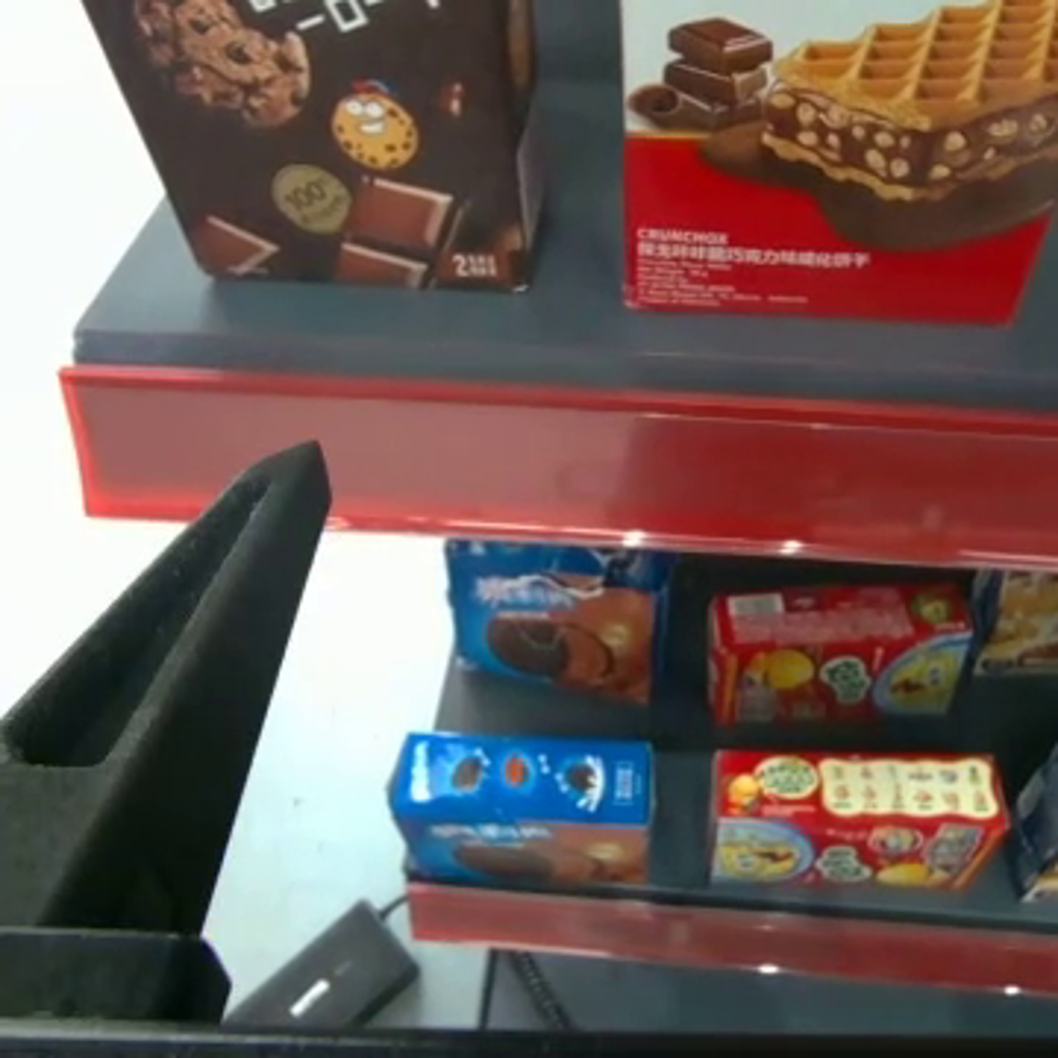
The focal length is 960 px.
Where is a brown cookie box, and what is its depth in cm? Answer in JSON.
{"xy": [333, 113], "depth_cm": 22.2}
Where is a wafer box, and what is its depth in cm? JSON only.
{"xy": [853, 130], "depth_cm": 20.7}
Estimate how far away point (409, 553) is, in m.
1.407
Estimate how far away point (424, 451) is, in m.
0.246
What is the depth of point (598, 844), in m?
0.529
